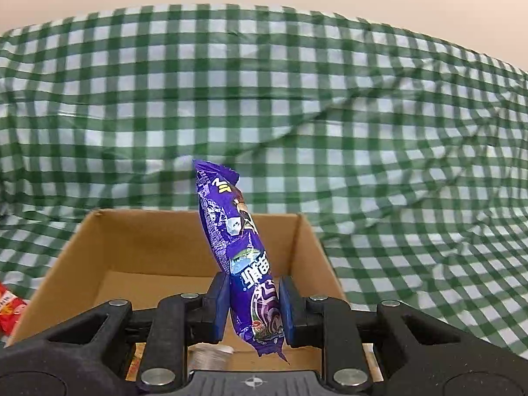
### Which is true of the open cardboard box at (153, 245) compared with the purple snack packet: it is farther from the camera, or it is closer to the camera?
Farther.

### Pretend the robot grabs the purple snack packet and brings it to the open cardboard box at (153, 245). Does the gripper carry it left or right in the frame?
Left.

### Is the purple snack packet narrow enough for the jaws at an opening of 1 centimetre?
No.

